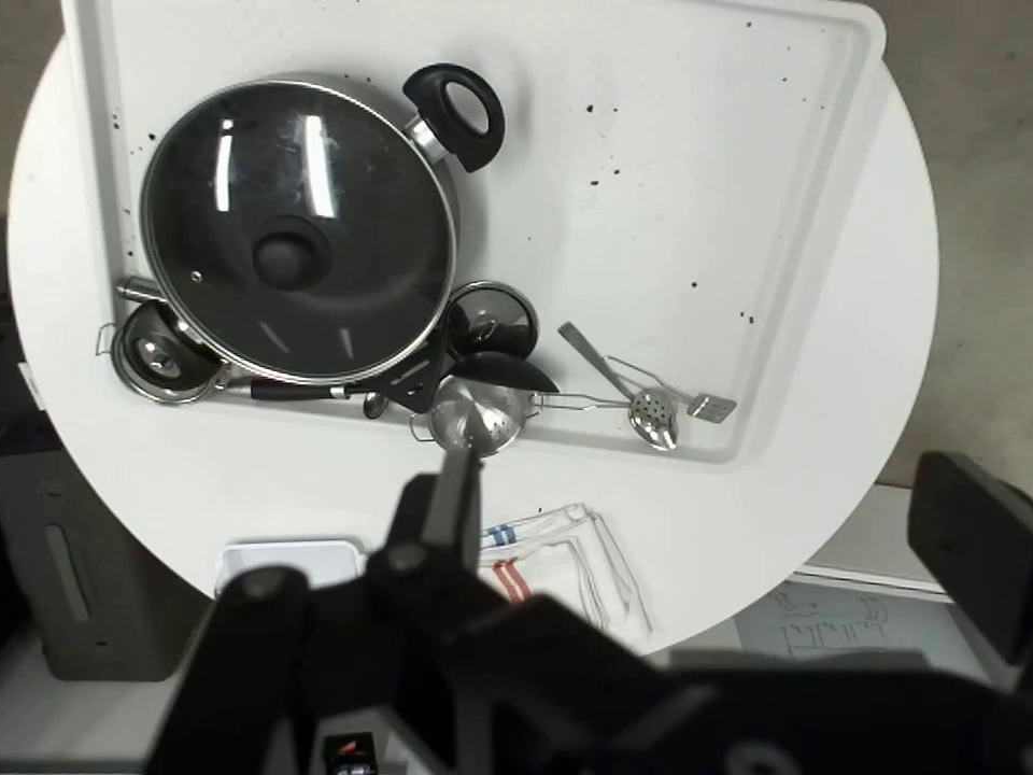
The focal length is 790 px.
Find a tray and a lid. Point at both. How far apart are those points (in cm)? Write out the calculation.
Tray: at (655, 206), depth: about 71.5 cm
Lid: at (350, 233), depth: about 66.2 cm
Gap across the image: about 26.6 cm
Depth gap = 71.5 - 66.2 = 5.3 cm
Total distance = sqrt(gap across the image^2 + depth gap^2) = sqrt(26.6^2 + 5.3^2) = 27.1 cm
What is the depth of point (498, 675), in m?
0.090
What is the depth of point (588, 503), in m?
0.843
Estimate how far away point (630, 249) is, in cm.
72.8
